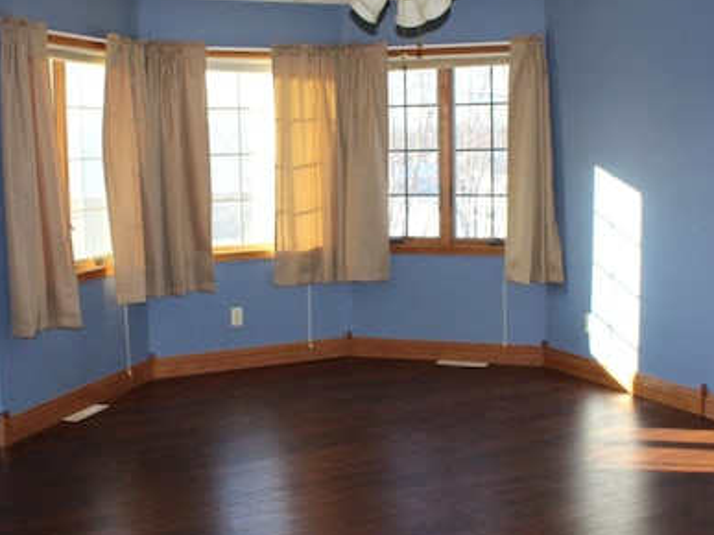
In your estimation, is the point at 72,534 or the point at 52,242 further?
the point at 52,242

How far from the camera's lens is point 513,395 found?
5.86 meters

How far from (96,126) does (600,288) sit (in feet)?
10.2

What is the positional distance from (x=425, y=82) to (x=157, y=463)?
122 inches

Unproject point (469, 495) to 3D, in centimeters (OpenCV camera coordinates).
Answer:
(48, 97, 433)

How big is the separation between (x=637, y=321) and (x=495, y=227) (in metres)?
1.20

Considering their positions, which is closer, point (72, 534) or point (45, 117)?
point (72, 534)

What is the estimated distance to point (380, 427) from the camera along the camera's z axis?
5.33 m

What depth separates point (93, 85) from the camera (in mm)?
5885

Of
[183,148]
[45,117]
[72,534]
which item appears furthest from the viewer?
[183,148]

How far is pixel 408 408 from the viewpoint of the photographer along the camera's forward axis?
223 inches

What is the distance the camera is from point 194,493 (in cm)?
444

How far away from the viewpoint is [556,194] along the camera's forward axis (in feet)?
20.9

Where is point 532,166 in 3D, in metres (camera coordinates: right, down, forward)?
(1.08, -0.62, 6.25)

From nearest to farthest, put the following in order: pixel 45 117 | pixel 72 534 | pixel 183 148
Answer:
1. pixel 72 534
2. pixel 45 117
3. pixel 183 148

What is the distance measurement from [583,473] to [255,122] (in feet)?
10.6

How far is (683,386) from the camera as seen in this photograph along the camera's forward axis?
5544mm

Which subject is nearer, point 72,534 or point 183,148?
point 72,534

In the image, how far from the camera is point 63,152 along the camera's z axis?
5630 mm

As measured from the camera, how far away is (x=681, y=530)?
3913mm

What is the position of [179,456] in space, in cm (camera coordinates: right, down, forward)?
(-85, 91, 493)

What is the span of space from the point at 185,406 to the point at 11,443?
38.8 inches

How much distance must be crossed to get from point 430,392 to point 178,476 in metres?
1.84
